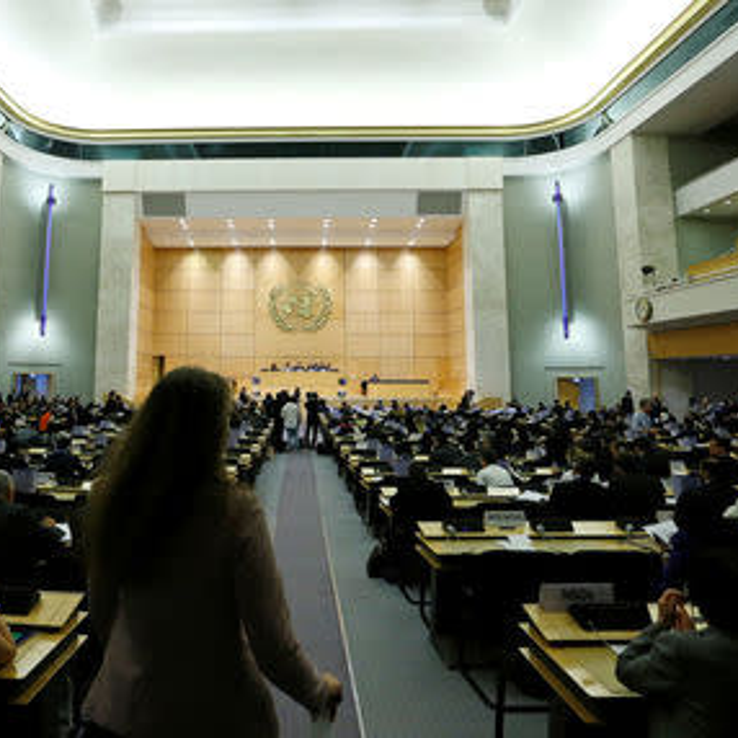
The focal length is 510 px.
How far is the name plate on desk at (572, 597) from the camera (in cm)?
223.6
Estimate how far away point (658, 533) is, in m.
3.13
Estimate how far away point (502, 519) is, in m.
3.62
